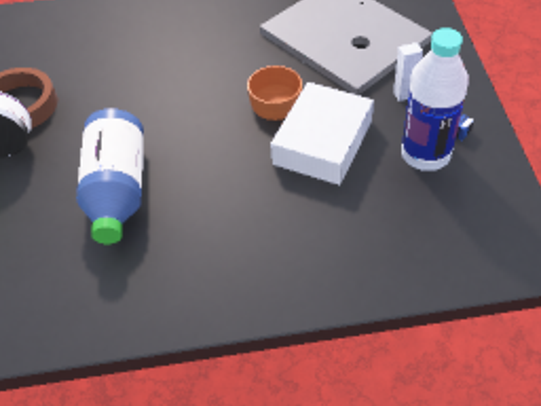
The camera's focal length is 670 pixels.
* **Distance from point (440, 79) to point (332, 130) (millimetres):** 150
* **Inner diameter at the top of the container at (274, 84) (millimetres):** 65
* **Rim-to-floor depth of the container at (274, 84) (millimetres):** 30
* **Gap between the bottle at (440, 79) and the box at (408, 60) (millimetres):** 61
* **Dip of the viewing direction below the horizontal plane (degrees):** 52
